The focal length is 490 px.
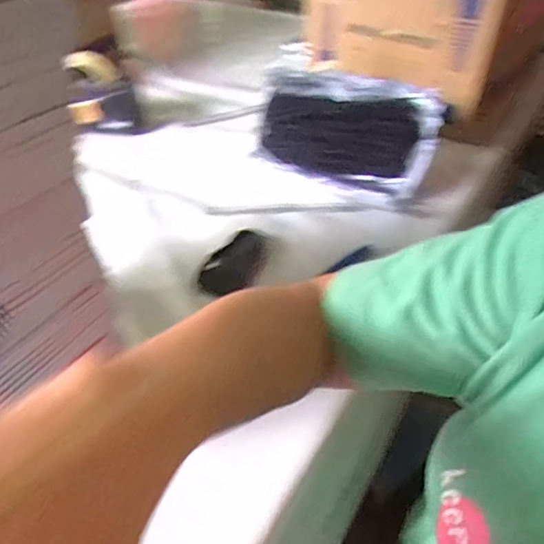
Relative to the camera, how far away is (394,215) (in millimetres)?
689

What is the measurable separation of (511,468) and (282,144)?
61.4 centimetres

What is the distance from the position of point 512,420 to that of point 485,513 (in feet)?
0.185

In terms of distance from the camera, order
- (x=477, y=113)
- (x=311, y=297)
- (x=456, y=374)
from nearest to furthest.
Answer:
(x=456, y=374), (x=311, y=297), (x=477, y=113)

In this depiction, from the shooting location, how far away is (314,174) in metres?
0.760

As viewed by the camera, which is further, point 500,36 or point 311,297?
point 500,36

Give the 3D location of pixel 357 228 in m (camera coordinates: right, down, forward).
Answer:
(0.120, -0.060, 0.689)

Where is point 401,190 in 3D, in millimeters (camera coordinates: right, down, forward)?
(189, -119, 718)

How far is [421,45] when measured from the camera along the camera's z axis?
0.775 m

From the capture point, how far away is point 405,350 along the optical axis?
10.32 inches

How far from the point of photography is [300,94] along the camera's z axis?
775mm

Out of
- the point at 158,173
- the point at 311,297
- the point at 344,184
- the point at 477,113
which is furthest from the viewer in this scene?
the point at 477,113

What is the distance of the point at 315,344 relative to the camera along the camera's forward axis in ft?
0.944

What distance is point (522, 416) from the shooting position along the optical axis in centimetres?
23.1

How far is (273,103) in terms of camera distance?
0.798m

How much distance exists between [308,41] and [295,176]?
1.562 feet

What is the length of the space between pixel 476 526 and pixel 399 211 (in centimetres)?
48.9

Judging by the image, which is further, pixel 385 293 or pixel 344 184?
pixel 344 184

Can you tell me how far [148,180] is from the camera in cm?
90.8

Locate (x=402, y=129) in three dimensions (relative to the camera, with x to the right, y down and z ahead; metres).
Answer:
(0.201, -0.219, 0.758)

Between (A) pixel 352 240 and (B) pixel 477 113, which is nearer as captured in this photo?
(A) pixel 352 240

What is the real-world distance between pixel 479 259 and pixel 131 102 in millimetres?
797

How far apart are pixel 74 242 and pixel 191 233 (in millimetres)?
274
